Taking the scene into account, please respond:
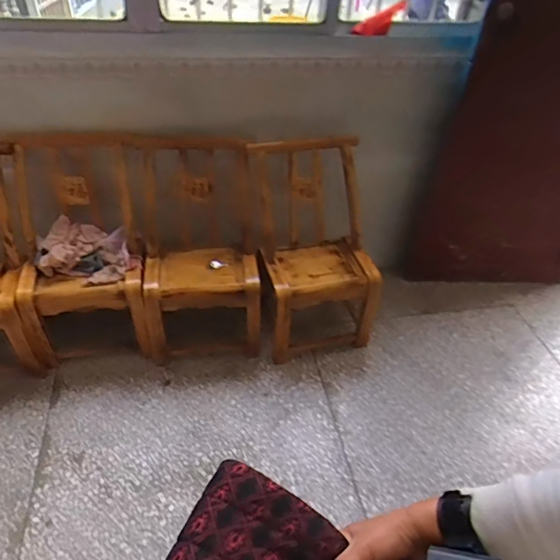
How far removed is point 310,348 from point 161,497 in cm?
74.3

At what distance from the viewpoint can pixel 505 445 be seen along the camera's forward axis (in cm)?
151.0

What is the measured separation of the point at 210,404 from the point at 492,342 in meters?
1.129

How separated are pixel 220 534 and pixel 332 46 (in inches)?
61.07

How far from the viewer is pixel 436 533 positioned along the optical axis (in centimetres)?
46.9

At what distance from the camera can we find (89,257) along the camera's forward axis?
59.93 inches

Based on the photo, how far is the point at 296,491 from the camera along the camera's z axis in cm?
138.9

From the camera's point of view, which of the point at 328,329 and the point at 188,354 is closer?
the point at 188,354

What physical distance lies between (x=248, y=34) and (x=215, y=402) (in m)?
1.342

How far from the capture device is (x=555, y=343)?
182.3 cm

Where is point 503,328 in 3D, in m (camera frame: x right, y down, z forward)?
(0.923, 0.200, 1.889)

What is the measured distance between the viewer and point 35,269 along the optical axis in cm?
148.6

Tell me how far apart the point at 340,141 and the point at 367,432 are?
1002mm

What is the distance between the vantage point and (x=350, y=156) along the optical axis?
1.609 metres

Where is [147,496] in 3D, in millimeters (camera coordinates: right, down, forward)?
(-395, 642, 1356)

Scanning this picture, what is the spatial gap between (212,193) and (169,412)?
2.546ft

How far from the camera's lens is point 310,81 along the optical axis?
1584 millimetres

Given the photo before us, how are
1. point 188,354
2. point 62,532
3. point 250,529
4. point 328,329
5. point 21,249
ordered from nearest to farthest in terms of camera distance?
1. point 250,529
2. point 62,532
3. point 21,249
4. point 188,354
5. point 328,329

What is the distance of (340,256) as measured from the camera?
1.695m

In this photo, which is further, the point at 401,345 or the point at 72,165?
the point at 401,345

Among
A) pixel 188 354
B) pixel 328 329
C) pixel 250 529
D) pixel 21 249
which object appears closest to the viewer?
pixel 250 529

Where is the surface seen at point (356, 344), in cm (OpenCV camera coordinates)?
(30.5, 25.8, 181.9)
